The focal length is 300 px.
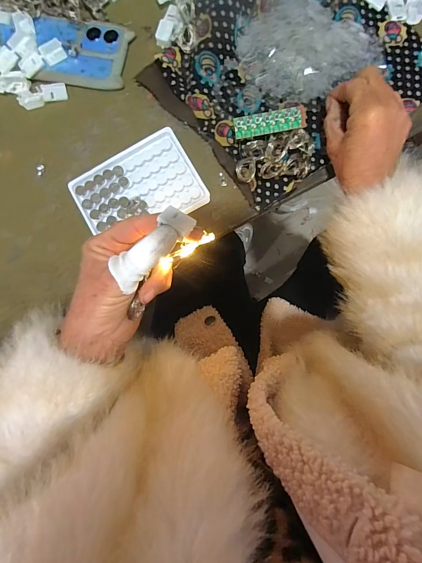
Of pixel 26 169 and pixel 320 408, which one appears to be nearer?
pixel 320 408

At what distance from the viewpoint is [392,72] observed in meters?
0.332

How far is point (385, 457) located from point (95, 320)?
217mm

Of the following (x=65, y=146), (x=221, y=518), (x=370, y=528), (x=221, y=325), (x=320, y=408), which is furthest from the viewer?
(x=221, y=325)

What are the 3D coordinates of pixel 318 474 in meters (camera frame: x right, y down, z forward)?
(0.056, 0.100, 0.162)

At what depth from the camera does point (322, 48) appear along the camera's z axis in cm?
33.0

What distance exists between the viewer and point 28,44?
346mm

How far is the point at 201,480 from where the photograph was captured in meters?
0.182

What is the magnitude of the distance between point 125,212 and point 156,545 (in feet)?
0.897

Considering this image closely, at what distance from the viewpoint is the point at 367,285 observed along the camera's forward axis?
0.302m

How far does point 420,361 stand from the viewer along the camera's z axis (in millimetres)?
264

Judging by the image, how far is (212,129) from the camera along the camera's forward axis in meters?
0.342

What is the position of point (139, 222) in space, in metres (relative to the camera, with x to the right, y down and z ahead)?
(-0.061, -0.050, 0.257)

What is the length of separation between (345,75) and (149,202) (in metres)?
0.268

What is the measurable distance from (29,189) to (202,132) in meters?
0.216

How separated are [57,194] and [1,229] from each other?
7.6 cm

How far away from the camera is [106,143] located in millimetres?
355

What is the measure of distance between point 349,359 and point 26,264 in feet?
1.166

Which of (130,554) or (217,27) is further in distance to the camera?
(217,27)

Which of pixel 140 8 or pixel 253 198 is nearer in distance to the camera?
pixel 253 198

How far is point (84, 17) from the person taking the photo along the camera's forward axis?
0.360 metres

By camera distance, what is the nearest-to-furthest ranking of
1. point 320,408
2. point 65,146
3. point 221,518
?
point 221,518 → point 320,408 → point 65,146

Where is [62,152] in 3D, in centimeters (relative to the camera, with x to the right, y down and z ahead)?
(-17.7, -15.4, 35.9)
